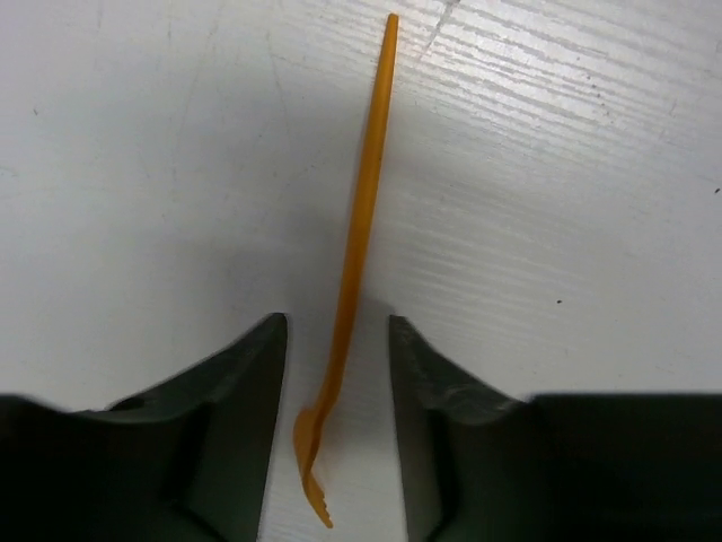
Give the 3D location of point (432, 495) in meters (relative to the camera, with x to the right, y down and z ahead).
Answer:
(0.012, 0.032, 0.064)

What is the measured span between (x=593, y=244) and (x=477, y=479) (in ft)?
0.378

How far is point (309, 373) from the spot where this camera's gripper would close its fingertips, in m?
0.027

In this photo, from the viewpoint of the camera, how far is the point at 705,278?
14.2 cm

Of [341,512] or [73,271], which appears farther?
[341,512]

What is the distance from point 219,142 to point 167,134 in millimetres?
17

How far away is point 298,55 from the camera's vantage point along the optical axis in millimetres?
128

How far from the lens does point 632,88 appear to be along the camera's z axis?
0.125 metres

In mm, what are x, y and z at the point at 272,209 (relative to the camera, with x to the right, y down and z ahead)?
(-26, -21, 144)

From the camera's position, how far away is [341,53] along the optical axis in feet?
0.416

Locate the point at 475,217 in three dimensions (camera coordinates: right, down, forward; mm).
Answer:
(39, -18, 141)

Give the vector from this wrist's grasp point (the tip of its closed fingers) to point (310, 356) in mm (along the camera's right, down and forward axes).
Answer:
(-10, 13, 12)

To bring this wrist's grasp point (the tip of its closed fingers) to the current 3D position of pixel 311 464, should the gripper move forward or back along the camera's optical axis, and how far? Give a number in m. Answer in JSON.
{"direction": "forward", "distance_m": 0.030}

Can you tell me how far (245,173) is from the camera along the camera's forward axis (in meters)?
0.140

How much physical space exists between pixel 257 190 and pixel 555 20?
0.324 feet

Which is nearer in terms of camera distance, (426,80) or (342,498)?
(426,80)

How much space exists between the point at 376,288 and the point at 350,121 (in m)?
0.054

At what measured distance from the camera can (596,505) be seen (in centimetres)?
2.9

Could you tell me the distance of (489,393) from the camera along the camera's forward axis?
0.083 metres

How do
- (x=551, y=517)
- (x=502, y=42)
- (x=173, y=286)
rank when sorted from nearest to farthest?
(x=551, y=517), (x=502, y=42), (x=173, y=286)

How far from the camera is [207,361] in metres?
0.100

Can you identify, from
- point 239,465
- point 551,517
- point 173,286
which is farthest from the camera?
point 173,286

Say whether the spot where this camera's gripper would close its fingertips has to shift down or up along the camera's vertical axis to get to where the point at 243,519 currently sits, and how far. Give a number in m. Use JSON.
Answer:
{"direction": "down", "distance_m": 0.034}

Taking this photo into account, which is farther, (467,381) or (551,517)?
(467,381)

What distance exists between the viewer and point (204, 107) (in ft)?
0.440

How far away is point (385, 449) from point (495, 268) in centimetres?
8.4
